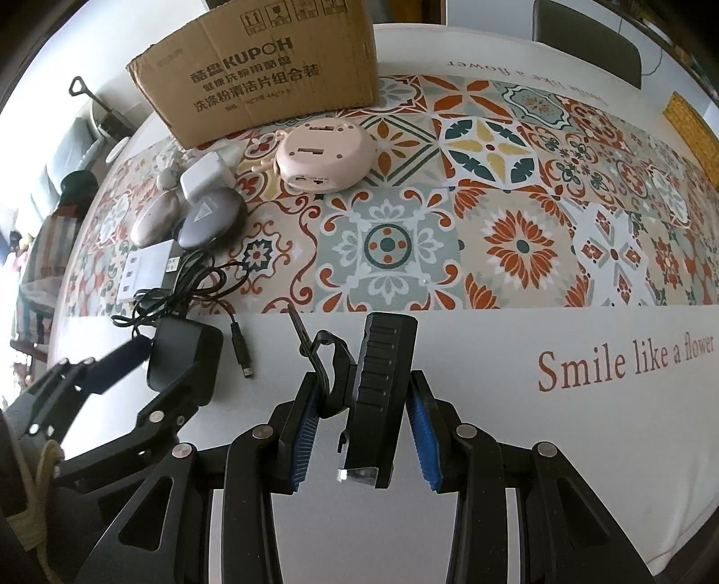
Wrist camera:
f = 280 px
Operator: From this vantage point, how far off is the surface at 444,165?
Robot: 18.4 cm
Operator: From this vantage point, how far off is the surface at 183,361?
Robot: 13.9 cm
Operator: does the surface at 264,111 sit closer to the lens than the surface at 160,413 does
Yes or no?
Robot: no
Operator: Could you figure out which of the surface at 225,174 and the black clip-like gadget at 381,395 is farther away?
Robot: the surface at 225,174
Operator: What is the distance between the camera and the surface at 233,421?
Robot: 15.1 cm
